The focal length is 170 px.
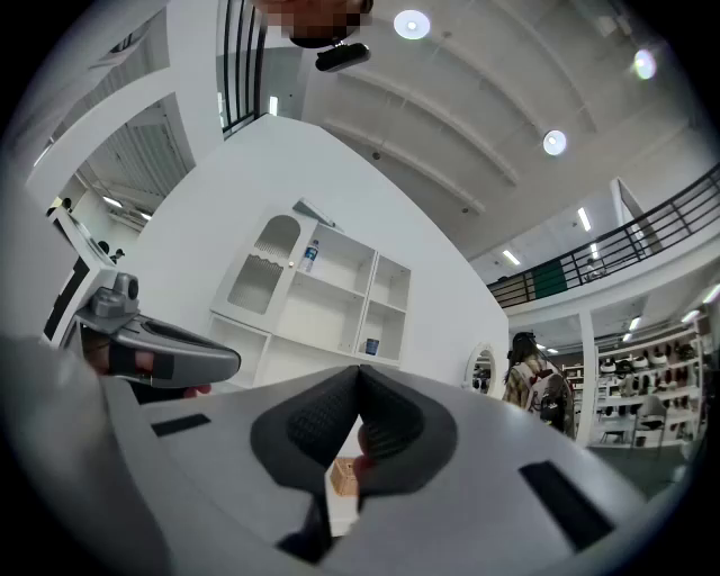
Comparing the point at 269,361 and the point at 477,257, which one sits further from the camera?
the point at 477,257

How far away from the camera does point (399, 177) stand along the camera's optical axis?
431.9 cm

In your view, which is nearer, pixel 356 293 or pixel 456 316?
pixel 356 293

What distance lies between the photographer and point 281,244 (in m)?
0.880

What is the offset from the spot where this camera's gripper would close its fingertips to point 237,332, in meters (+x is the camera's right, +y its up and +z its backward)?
(-0.636, -0.187, -0.654)

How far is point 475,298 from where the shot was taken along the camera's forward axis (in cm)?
168.9

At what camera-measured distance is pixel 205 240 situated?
79.1cm

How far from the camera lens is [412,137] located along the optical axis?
3.381m

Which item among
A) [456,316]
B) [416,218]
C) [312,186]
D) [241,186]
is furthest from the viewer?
[416,218]

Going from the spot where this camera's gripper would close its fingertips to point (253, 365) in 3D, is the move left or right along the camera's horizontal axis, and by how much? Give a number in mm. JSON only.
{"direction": "left", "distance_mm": 548}

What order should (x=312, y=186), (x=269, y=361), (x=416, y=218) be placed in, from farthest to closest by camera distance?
(x=416, y=218) → (x=312, y=186) → (x=269, y=361)

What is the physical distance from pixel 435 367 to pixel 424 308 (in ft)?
1.592

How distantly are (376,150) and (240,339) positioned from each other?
5.009 meters

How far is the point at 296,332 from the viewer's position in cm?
94.4

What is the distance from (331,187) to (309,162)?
359 millimetres

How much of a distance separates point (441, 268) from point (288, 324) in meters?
1.443

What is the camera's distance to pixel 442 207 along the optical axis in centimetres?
466.6

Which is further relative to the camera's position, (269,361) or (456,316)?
(456,316)

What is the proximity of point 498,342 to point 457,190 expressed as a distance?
4.371 m

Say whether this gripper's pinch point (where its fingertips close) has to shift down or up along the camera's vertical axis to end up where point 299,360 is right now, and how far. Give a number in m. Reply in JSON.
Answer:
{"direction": "down", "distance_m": 0.383}

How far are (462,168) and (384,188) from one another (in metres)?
3.806

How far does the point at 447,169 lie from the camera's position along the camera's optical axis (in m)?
3.801

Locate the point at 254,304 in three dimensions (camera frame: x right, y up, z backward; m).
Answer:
(-0.559, -0.094, -0.809)

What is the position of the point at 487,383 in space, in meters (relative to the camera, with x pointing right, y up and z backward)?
(1.365, -1.042, -1.436)

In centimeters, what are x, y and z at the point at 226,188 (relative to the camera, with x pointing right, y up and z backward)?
(-95.6, 70.0, -92.4)

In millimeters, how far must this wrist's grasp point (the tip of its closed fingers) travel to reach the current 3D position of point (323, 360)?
980

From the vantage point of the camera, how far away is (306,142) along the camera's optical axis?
1.414 metres
